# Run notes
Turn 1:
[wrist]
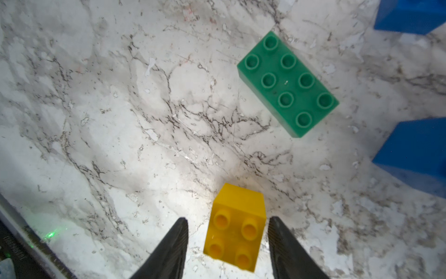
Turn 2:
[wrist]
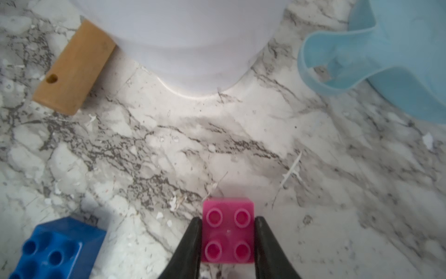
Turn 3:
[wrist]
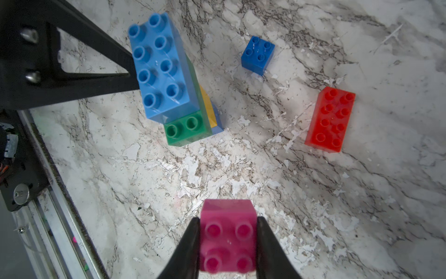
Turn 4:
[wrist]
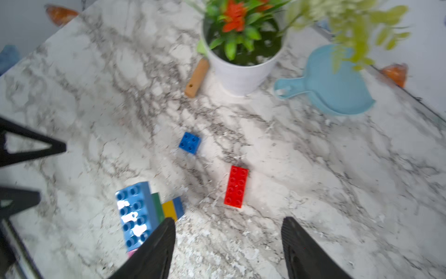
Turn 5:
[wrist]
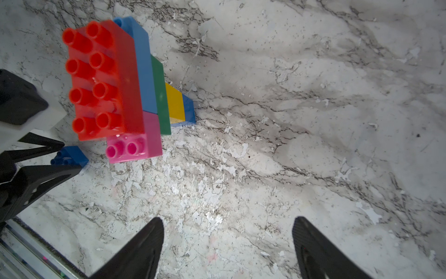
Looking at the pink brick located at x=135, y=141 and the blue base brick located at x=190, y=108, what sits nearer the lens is the pink brick.
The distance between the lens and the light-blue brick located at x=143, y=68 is 12 cm.
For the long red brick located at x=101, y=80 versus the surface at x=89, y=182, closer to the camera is the long red brick located at x=101, y=80.
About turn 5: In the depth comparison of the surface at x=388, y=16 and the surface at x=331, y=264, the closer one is the surface at x=331, y=264.
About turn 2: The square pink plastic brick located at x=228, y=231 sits 9 cm from the camera.
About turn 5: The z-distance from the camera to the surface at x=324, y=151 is 20 cm.
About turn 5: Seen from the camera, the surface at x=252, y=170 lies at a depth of 21 cm.
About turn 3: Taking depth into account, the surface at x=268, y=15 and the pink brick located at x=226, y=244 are 26 cm apart.
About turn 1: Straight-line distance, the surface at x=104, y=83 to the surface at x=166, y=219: 13 cm.
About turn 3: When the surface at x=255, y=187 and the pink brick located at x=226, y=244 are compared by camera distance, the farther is the surface at x=255, y=187.
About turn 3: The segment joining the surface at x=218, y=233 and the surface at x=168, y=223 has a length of 16 cm.
